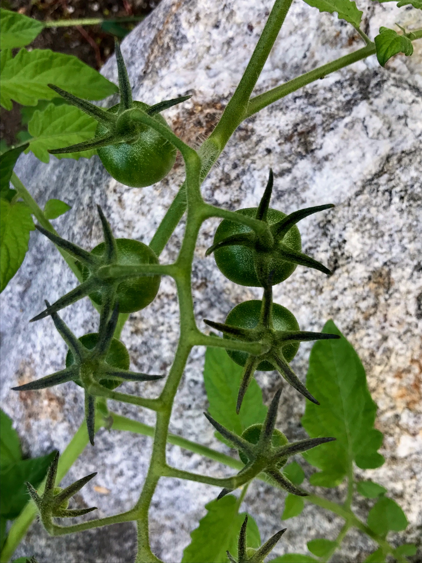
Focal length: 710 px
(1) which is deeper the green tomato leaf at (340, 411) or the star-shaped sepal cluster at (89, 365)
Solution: the green tomato leaf
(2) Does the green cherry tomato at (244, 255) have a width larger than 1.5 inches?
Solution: no
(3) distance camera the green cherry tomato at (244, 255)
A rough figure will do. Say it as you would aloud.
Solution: six inches
